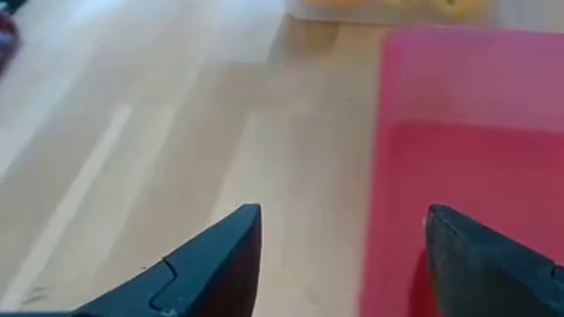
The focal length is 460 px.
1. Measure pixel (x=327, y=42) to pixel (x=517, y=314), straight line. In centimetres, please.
30.3
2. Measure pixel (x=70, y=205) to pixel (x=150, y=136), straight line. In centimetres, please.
6.4
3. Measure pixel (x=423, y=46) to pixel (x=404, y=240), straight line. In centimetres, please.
11.0
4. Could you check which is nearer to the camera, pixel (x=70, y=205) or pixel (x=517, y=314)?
pixel (x=517, y=314)
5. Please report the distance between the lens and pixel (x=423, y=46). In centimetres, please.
25.6
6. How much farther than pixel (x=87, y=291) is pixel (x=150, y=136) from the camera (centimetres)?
6.2
